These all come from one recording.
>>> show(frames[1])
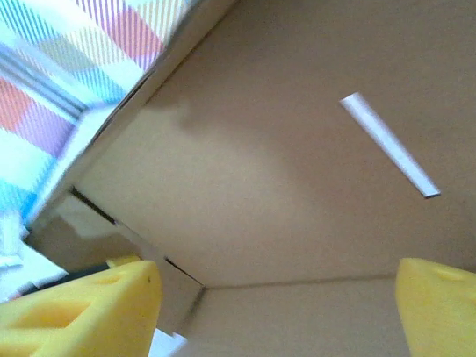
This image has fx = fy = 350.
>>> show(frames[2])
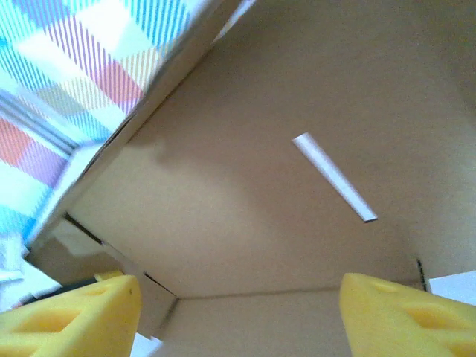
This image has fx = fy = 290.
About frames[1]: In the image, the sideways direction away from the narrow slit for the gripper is left.
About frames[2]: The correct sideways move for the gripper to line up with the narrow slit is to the right.
